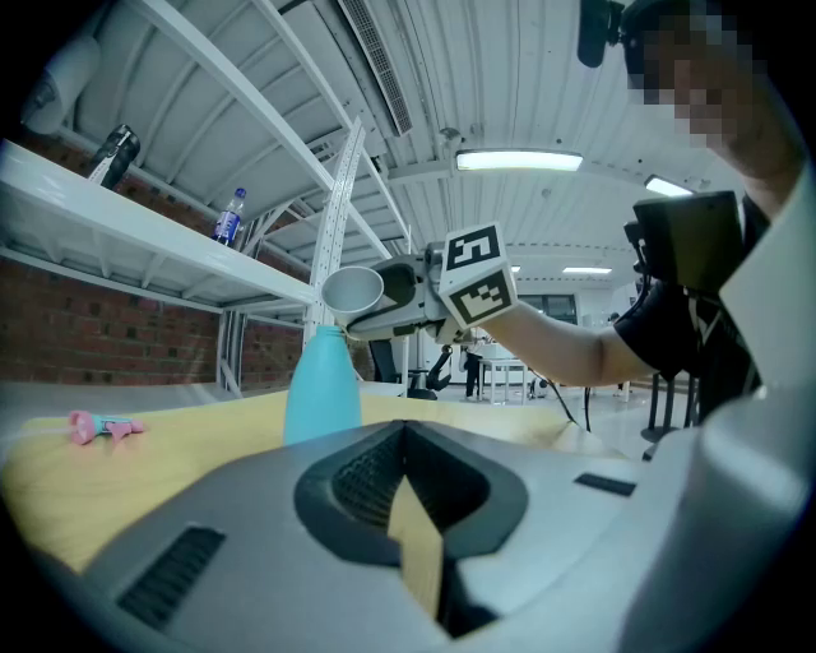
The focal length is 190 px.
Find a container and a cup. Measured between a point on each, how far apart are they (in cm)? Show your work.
Container: pixel (321, 384), depth ≈ 16.0 cm
Cup: pixel (353, 290), depth ≈ 24.1 cm
Difference in the image plane ≈ 9.9 cm
Depth difference = 24.1 − 16.0 = 8.1 cm
Straight-line distance = √(difference in the image plane² + depth difference²) = √(9.9² + 8.1²) = 12.8 cm
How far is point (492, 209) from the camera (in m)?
2.38
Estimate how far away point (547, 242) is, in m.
2.94
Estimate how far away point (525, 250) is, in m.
3.13
